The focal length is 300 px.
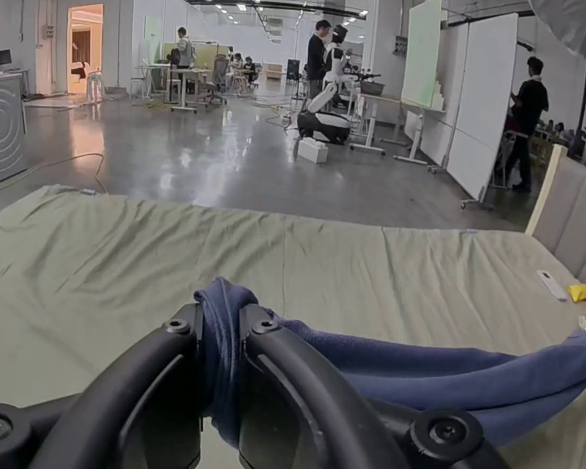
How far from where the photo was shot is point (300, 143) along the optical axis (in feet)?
10.50

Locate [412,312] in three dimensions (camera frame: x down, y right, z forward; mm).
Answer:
(182, 276, 668)

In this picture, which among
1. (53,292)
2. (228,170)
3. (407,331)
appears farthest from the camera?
(228,170)

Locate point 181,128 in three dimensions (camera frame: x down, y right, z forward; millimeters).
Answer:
(-1381, -1445, 3626)

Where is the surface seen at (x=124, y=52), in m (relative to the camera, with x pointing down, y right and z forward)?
(-3.952, -3.584, 5.063)

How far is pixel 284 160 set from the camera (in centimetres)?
302.3

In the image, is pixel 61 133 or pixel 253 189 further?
pixel 61 133

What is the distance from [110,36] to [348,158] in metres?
5.88

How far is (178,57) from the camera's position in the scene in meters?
4.74

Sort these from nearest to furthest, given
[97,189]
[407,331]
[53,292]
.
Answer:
[53,292], [407,331], [97,189]

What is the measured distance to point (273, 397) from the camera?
0.253 feet

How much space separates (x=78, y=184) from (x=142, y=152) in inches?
37.17

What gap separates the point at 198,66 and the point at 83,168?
4.18 m

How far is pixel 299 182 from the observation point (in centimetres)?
257.8

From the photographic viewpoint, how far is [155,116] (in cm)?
413.7

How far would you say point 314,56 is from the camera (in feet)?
12.58

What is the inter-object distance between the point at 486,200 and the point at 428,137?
1.55m

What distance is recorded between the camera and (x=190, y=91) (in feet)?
16.88

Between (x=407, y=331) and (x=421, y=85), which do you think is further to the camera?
(x=421, y=85)

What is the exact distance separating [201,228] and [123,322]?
0.39 metres

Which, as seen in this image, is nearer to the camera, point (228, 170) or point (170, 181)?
point (170, 181)

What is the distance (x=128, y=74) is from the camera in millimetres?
5318

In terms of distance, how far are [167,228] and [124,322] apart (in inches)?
13.83
